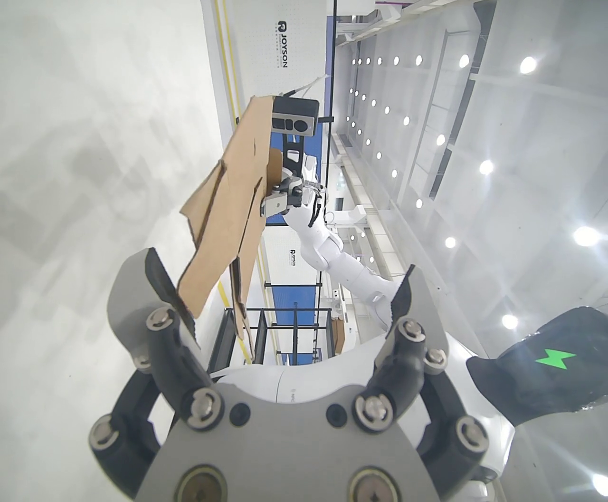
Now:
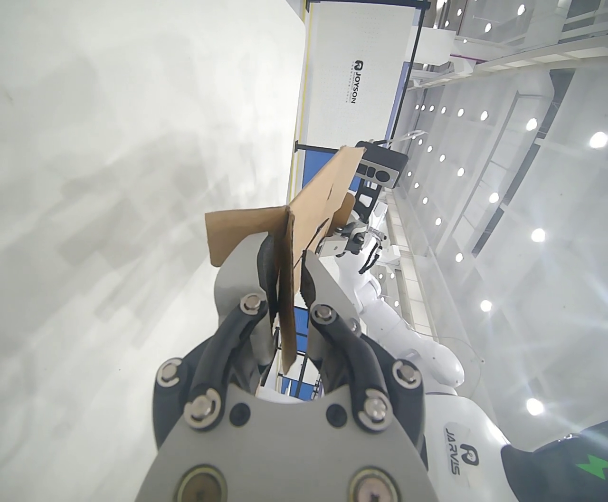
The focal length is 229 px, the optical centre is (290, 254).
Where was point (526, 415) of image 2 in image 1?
[503, 330]
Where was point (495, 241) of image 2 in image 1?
[448, 181]
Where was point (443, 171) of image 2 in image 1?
[390, 123]
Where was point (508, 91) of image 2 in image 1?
[437, 31]
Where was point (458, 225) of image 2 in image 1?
[412, 173]
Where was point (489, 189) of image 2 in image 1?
[435, 132]
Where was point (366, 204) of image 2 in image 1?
[296, 159]
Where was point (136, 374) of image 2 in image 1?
[98, 368]
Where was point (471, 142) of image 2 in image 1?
[411, 89]
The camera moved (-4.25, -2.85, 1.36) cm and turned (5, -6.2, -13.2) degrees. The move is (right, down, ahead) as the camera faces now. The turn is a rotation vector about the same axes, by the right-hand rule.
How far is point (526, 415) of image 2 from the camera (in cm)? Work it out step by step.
Match in image 1: (503, 330)
Lens distortion: too large to triangulate
Depth ≈ 281.4 cm
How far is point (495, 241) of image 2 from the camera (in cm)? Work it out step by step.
Match in image 1: (448, 181)
Lens distortion: too large to triangulate
Depth ≈ 407.1 cm
